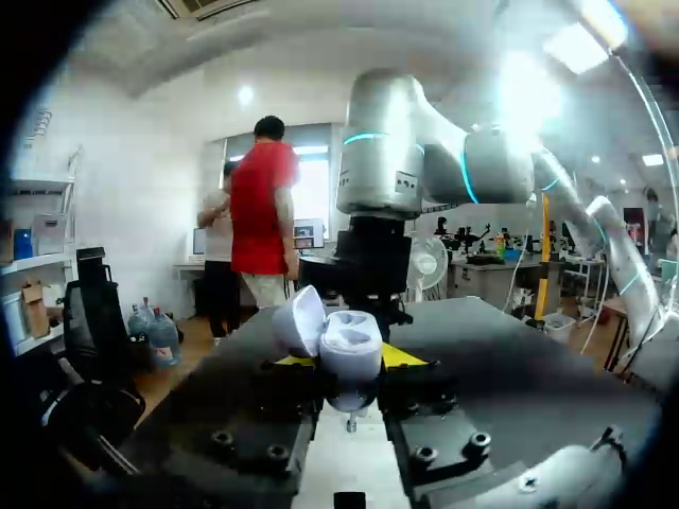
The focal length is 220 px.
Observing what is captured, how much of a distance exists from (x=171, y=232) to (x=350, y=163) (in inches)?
111.06

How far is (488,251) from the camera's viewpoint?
2189 millimetres

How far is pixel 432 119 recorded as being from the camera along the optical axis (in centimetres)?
20.4

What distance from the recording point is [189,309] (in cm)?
231.1

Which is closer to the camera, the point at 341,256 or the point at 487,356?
the point at 341,256

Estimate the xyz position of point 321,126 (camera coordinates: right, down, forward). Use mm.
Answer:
(-385, -1849, 2703)

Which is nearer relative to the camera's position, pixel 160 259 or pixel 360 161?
pixel 360 161

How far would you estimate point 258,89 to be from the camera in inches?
68.87

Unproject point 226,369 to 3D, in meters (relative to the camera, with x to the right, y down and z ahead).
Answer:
(-0.203, 0.181, 0.295)

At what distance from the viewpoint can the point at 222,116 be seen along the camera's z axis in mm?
2054

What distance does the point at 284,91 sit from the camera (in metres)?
1.884

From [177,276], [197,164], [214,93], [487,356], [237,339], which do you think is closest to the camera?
[487,356]

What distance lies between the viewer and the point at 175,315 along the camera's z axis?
2.033 metres

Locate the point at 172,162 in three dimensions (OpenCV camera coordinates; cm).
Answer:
(-222.2, -121.3, 194.1)

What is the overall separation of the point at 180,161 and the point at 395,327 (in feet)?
10.431

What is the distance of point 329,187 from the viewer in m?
2.844

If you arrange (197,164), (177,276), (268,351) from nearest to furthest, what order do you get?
(268,351)
(177,276)
(197,164)

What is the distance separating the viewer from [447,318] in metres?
0.502

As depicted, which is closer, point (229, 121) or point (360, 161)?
point (360, 161)

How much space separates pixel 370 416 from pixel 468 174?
294 millimetres

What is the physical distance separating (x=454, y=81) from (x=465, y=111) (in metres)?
0.623

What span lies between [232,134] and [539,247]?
14.956 ft

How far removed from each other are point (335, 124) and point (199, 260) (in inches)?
100.99
